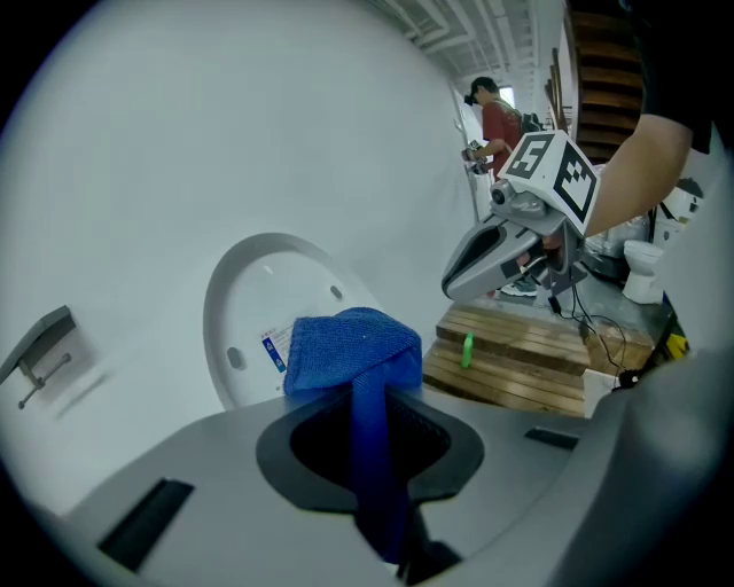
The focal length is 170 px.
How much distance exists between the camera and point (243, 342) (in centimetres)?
28.0

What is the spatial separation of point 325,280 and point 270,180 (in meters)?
0.29

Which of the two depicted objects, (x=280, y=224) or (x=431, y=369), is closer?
(x=280, y=224)

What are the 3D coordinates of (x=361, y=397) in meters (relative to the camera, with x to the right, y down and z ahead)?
(-0.003, 0.060, 0.092)

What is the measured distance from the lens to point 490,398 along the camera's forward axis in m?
0.71

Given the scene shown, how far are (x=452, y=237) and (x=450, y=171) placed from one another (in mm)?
516

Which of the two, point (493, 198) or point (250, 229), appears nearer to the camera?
point (493, 198)

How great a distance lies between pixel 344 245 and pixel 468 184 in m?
1.66

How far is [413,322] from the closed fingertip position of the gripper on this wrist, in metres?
0.85

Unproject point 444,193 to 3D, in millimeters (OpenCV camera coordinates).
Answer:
(519, -680, 1004)

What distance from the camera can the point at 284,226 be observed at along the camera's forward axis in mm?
393

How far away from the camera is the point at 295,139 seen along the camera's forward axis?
35.9 cm

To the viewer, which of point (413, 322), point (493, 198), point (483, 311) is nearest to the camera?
point (493, 198)

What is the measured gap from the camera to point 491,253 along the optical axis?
0.480ft

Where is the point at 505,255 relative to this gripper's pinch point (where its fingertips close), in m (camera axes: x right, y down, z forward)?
(0.119, -0.090, 0.022)

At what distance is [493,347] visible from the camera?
0.92 meters

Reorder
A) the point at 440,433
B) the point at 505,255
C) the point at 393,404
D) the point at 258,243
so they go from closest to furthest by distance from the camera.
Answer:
the point at 440,433, the point at 393,404, the point at 505,255, the point at 258,243

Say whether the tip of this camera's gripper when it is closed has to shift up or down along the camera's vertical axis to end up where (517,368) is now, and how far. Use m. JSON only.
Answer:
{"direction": "down", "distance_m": 0.377}

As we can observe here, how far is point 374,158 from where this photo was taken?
56.0cm

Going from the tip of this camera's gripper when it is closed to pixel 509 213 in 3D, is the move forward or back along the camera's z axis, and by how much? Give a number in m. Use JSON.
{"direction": "forward", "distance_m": 0.034}

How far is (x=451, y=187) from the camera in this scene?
1.08 m

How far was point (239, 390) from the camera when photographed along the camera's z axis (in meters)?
0.26

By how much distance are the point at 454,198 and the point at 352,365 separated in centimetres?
146.9

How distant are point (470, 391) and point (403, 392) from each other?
3.272 ft

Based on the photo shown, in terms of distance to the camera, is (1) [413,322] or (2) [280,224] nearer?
(2) [280,224]

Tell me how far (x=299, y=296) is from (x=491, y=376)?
3.493 feet

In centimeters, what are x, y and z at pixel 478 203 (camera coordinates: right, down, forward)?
(130.3, -106.4, 167.3)
